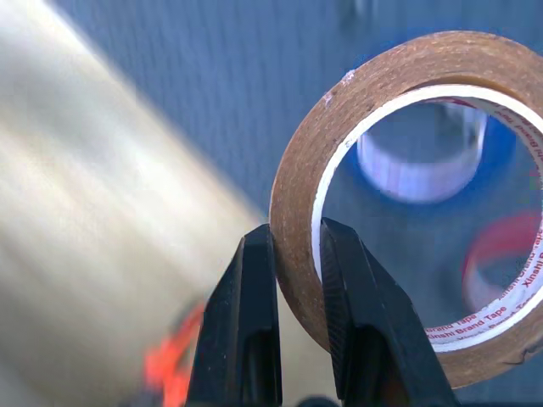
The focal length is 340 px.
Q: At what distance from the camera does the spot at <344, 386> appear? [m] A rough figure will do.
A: 0.07
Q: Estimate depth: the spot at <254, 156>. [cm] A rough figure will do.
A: 31
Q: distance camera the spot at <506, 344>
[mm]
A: 98
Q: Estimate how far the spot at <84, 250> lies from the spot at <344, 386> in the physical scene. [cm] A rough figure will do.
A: 25
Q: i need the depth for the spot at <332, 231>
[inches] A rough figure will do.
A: 3
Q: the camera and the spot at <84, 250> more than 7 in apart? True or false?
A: true
